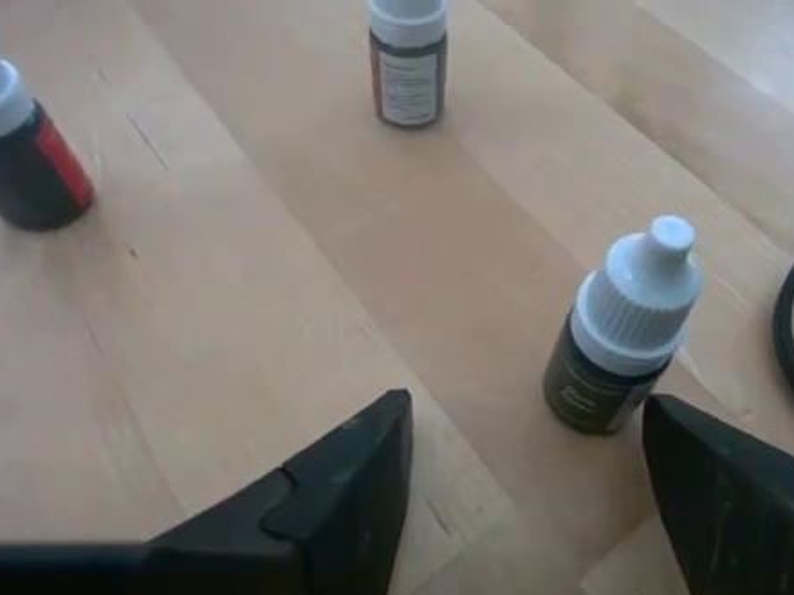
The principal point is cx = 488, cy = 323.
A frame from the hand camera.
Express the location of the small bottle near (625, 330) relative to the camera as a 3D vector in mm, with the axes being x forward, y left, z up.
81, -19, -1

